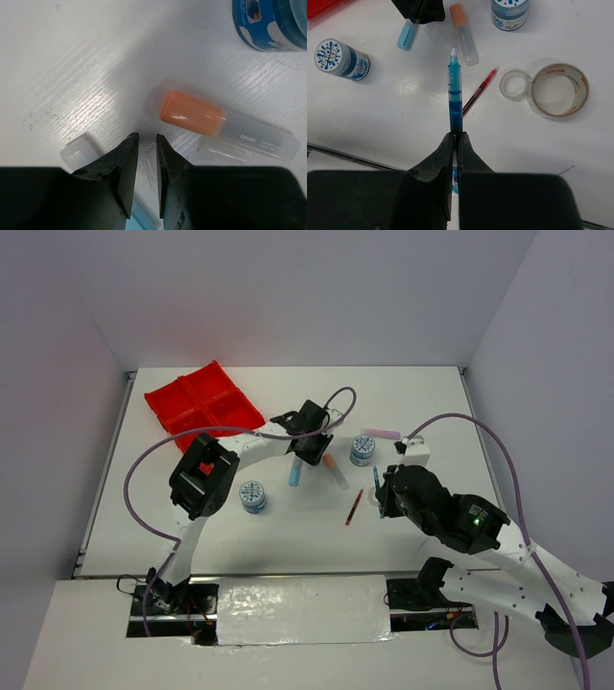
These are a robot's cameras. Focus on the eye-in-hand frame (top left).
With respect to the fingers, the orange-tipped stick @ column 192, row 113 is located on the right.
In the left-right direction, the light-blue stick @ column 140, row 218 is displaced from the claw by 0.005 m to the left.
